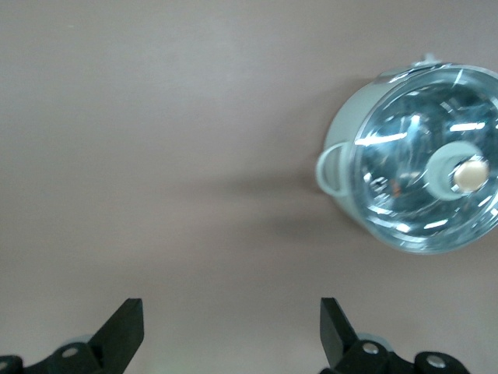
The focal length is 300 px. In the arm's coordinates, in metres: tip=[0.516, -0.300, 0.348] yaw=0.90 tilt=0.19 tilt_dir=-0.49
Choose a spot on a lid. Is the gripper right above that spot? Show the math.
Lid: at (424, 156)
Going straight down, the gripper lands at: (237, 170)
Error right in the image: about 0.240 m
Error up in the image: about 0.040 m
Image right, in the arm's axes = (cos(yaw), sin(yaw)) = (cos(0.90), sin(0.90)) = (0.622, 0.783)
Image up, in the arm's axes = (-sin(yaw), cos(yaw)) = (-0.783, 0.622)
Move = error right * image right + error up * image up = 0.240 * (0.622, 0.783) + 0.040 * (-0.783, 0.622) = (0.118, 0.213) m
New position = tip + move = (0.516, -0.300) + (0.118, 0.213) = (0.634, -0.087) m
Distance to move = sqrt(0.118^2 + 0.213^2) = 0.244 m
Lined up (within 0.02 m)? 0.244 >= 0.02, so no
